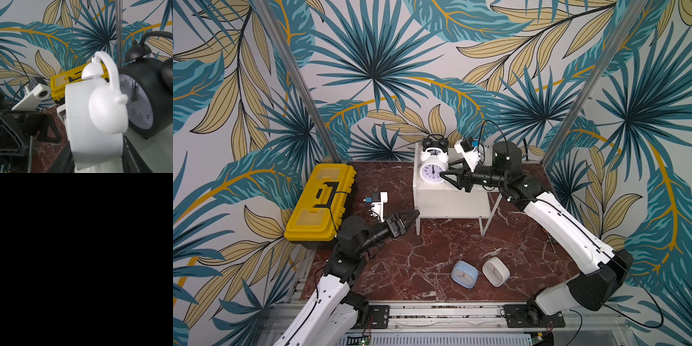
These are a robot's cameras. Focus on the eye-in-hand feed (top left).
Q: How does the arm need to move the fingertips, in the gripper frame, to reach the white twin-bell clock at [93, 127], in cm?
A: 0.4 cm left; 2.7 cm up; 0.9 cm back
